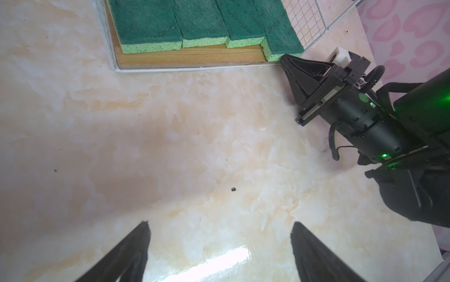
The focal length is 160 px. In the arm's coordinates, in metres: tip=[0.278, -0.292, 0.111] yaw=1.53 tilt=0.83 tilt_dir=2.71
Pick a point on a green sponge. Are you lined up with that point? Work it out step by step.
Green sponge: at (239, 15)
Spot straight below the gripper: (183, 211)
Gap right in the picture ~ 0.063 m
Gap up in the picture ~ 0.265 m
Picture right, in the arm's axes = (cos(yaw), sin(yaw)) = (cos(1.53), sin(1.53)) = (0.041, 0.999)
Picture up, in the arm's axes = (-sin(yaw), cos(yaw)) = (-0.999, 0.041)
Move = gap right * picture right + gap up * picture up = 0.063 * (0.041, 0.999) + 0.265 * (-0.999, 0.041) = (-0.262, 0.074) m
New position = tip + move = (0.278, -0.292) + (-0.262, 0.074) = (0.016, -0.218) m
Distance to move = sqrt((-0.262)**2 + 0.074**2) = 0.272 m
Lined up (within 0.02 m)? 0.272 >= 0.02, so no
